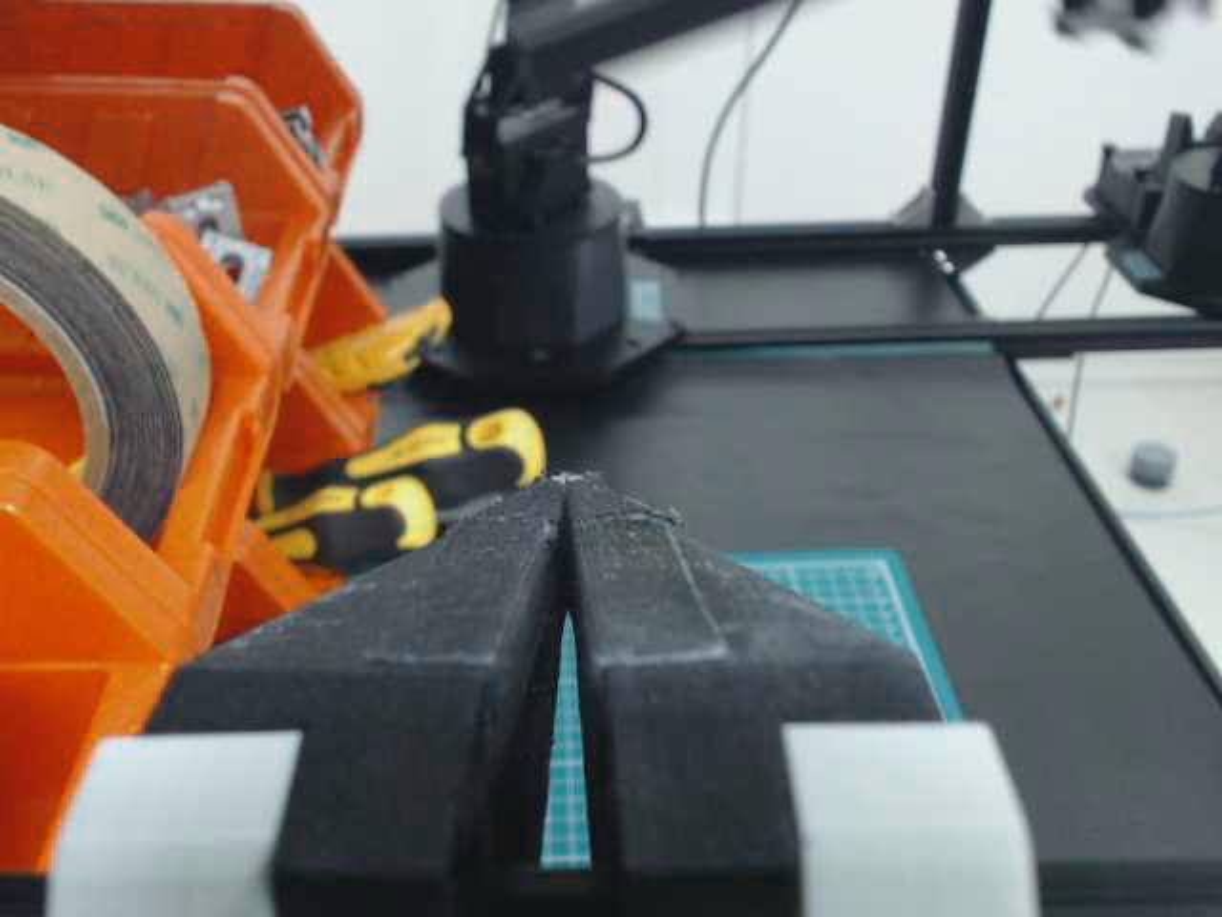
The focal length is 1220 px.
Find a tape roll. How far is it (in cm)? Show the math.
Position in the image: (96, 325)
Edges: (47, 347), (182, 281)
Size in pixels = sqrt((182 - 47)^2 + (347 - 281)^2) = 150 px
Actual size ≈ 3.0 cm
Distance = focal length * actual size / size in pixels = 1220 * 3.0 / 150 = 24.4 cm
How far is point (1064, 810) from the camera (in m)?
0.479
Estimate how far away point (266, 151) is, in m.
0.365
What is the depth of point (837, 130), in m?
1.613
